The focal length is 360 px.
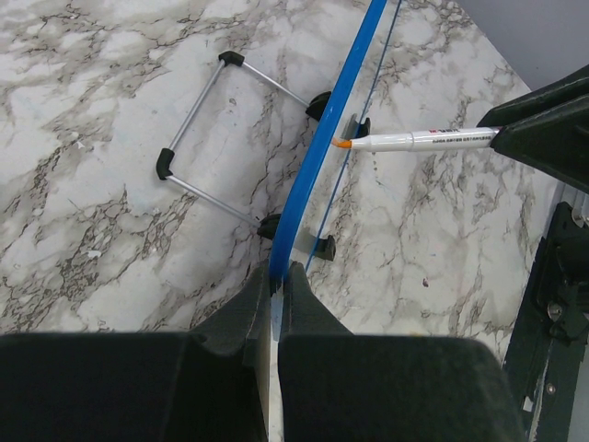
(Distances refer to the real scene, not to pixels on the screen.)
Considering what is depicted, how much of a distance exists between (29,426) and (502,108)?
20.8cm

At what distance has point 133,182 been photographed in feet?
0.936

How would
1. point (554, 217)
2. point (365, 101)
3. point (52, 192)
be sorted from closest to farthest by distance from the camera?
point (52, 192), point (365, 101), point (554, 217)

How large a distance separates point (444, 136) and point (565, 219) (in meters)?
0.496

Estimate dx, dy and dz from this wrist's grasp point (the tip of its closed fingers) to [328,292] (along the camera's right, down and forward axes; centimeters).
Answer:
(3.5, 4.3, 18.8)

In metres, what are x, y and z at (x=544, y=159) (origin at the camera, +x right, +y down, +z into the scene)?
(0.123, -0.033, 0.178)

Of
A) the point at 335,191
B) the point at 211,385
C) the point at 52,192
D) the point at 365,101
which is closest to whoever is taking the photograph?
the point at 211,385

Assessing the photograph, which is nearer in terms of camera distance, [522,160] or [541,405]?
[522,160]

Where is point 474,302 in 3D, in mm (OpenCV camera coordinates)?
(206, 90, 418)

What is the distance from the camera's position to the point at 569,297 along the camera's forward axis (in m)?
0.482

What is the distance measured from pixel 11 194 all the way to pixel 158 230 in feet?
0.327

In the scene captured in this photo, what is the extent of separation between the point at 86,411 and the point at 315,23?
0.469m

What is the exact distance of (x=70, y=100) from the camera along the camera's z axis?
28.1 cm

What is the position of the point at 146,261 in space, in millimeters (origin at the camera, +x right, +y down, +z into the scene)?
(-115, 27, 275)

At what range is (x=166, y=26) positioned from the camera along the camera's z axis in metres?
0.335

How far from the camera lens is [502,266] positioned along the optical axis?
1.501 ft

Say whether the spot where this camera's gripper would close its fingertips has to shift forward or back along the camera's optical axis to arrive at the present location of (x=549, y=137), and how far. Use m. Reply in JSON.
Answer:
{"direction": "forward", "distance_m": 0.020}

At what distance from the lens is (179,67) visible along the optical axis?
0.330m

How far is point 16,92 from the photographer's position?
0.266 metres

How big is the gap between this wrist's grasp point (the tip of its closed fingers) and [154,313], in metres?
0.161

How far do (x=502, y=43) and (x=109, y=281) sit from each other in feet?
2.299

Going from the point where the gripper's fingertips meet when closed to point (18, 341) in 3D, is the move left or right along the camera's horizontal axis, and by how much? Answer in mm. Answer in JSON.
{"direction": "left", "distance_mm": 20}

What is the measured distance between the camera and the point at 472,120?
513 mm

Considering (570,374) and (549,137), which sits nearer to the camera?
(549,137)

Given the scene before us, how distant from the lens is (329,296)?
33.7cm

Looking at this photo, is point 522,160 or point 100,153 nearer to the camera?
point 522,160

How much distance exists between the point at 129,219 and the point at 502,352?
424mm
